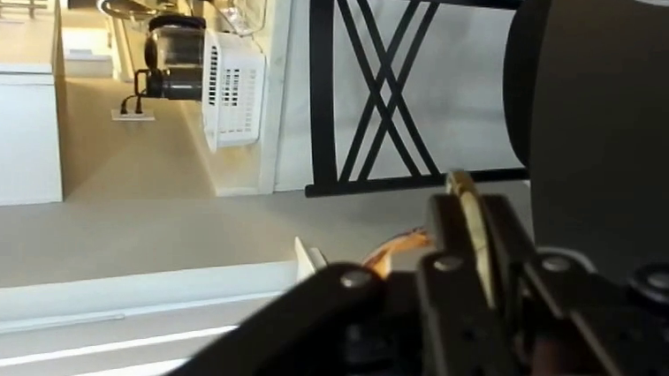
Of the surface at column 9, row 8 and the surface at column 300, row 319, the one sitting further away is the surface at column 9, row 8.
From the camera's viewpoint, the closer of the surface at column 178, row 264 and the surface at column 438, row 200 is the surface at column 438, row 200.
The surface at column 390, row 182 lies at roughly 139 centimeters from the camera.
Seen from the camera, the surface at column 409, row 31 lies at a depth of 141 centimeters.
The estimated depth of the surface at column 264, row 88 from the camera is 156 centimeters.
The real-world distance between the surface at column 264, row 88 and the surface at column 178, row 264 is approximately 47 centimeters.
